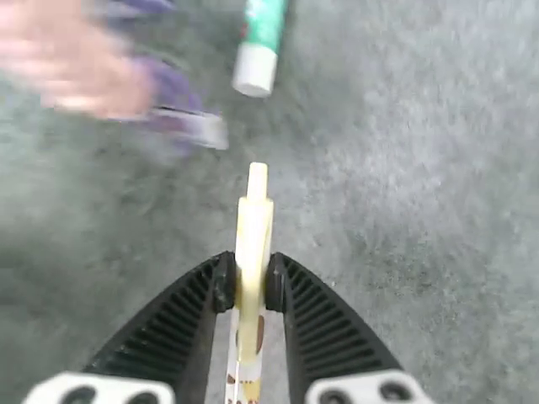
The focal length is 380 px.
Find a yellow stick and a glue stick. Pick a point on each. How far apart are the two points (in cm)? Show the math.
Yellow stick: at (253, 219), depth ≈ 12.1 cm
Glue stick: at (262, 38), depth ≈ 19.8 cm
Offset across the image ≈ 9.1 cm
Depth offset = 19.8 - 12.1 = 7.7 cm
Straight-line distance = √(offset across the image² + depth offset²) = √(9.1² + 7.7²) = 11.9 cm
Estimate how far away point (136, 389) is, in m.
0.071
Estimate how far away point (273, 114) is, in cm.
21.6
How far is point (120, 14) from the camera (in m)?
0.213
